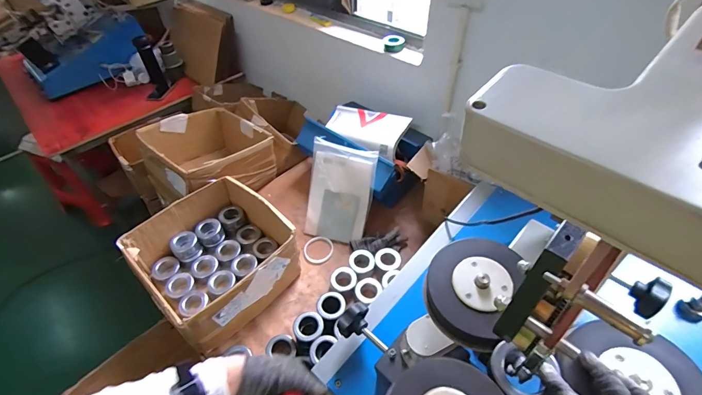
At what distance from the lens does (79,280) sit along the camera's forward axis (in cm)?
176.1

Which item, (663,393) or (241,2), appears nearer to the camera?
(663,393)

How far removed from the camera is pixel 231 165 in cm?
100.6

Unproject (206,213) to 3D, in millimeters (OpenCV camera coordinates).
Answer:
(-410, 45, 987)

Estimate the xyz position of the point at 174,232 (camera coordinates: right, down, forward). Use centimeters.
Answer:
(-47.5, 9.3, 93.7)

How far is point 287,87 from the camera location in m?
1.741

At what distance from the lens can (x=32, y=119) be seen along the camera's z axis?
1.350 metres

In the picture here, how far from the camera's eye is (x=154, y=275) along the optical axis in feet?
2.982

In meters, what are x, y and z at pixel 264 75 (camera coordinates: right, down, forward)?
(-0.414, -0.585, 1.659)

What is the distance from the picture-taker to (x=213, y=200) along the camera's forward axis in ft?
3.220

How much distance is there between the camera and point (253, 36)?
1464 millimetres

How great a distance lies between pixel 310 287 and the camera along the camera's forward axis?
0.928m

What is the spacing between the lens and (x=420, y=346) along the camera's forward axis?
512 mm

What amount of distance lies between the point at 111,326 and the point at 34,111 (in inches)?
44.24

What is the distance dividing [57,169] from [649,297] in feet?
7.329

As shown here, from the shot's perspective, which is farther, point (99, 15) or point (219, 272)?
point (99, 15)

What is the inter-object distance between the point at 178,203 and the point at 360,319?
58.2 centimetres

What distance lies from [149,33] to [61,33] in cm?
36.3

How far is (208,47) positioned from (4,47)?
2.374 ft

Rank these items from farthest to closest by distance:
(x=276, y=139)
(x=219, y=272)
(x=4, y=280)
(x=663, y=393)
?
(x=4, y=280) > (x=276, y=139) > (x=219, y=272) > (x=663, y=393)

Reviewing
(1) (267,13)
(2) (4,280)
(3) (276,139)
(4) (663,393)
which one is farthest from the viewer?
(2) (4,280)

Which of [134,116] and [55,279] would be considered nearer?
[134,116]

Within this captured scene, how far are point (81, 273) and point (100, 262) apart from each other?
10.9 centimetres
